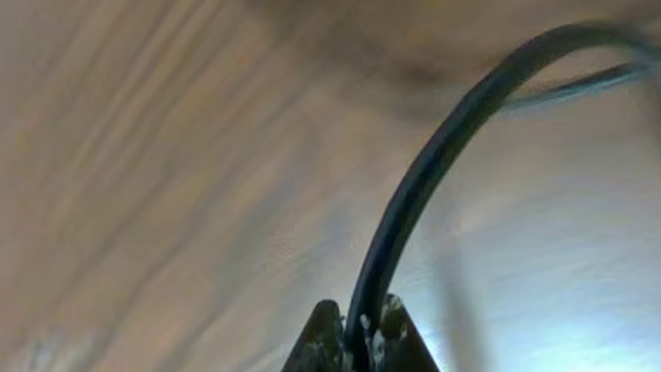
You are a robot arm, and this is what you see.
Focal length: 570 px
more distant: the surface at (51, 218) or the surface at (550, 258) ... The surface at (51, 218).
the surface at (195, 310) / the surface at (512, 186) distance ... 4.4 inches.
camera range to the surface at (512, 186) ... 6.4 inches.
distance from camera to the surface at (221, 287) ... 7.5 inches.
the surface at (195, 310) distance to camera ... 7.7 inches.
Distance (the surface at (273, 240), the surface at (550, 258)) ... 3.3 inches.
